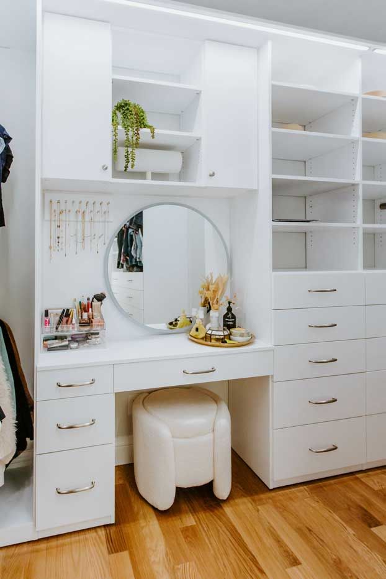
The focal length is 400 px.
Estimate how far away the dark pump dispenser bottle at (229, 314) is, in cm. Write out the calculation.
Edge pixels: (229, 300), (229, 330)
Physical size ≈ 18.1 cm
Apparent size = 330 − 300 = 30 px
Distance = focal length × physical size / apparent size = 400 × 18.1 / 30 = 241.3 cm
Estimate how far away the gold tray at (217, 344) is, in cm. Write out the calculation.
Edge pixels: (189, 340), (253, 341)
Physical size ≈ 34.2 cm
Apparent size = √((253 − 189)² + (341 − 340)²) = 64 px
Distance = focal length × physical size / apparent size = 400 × 34.2 / 64 = 213.8 cm
